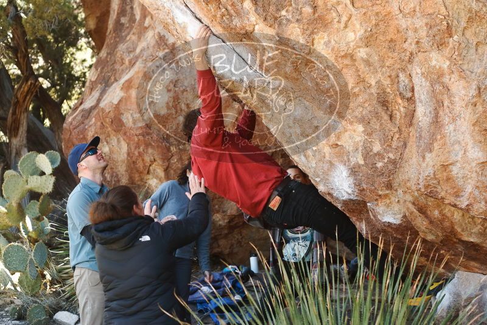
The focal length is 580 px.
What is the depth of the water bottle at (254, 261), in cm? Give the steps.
Opposite edges: (253, 252), (255, 273)
Physical span: about 22.9 cm
Span in pixels = sqrt((255 - 253)^2 + (273 - 252)^2) = 21 px
Depth = focal length * physical span / span in pixels = 580 * 22.9 / 21 = 632.5 cm
